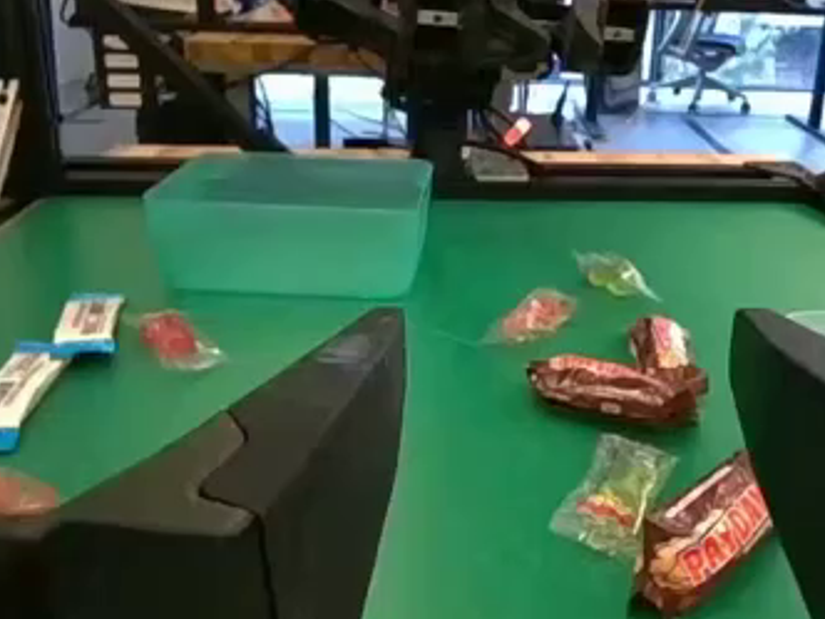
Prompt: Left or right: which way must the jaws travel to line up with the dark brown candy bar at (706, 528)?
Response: Right.

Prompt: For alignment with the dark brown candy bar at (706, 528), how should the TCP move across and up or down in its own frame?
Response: Right 6.3 cm, then down 16.5 cm.

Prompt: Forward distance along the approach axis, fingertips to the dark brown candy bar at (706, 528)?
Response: 15.2 cm.

